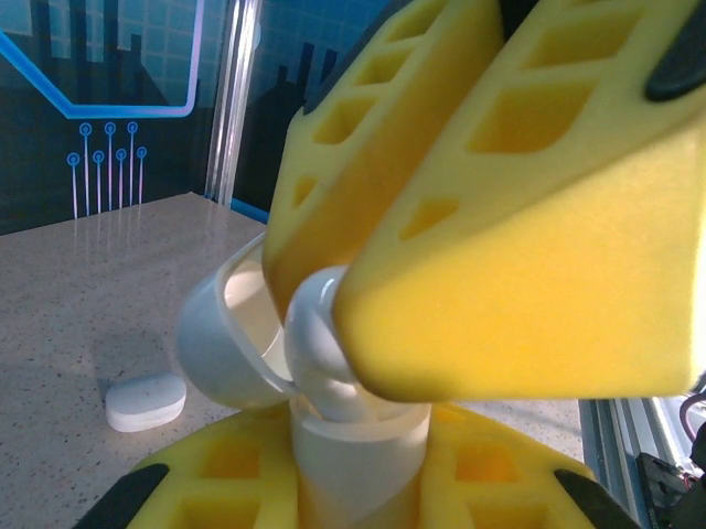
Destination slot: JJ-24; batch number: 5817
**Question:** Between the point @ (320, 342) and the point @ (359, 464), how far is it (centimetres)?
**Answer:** 1.9

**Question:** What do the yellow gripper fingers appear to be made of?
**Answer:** Molded plastic or rubber

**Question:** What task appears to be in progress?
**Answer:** Yellow gripper fingers appear to be handling a small white item at an open white container.

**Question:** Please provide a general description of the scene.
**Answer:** Yellow gripper fingers with rectangular openings and dark patches reach in from above and below, around glossy white objects that include an open, hollow piece. A small white oval object rests on a speckled, light grey surface to the left. Behind it stands a dark blue panel decorated with glowing circuit-like lines.

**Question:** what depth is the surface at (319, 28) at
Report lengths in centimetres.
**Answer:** 67.7

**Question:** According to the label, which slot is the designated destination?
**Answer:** The designated destination is slot JJ-24.

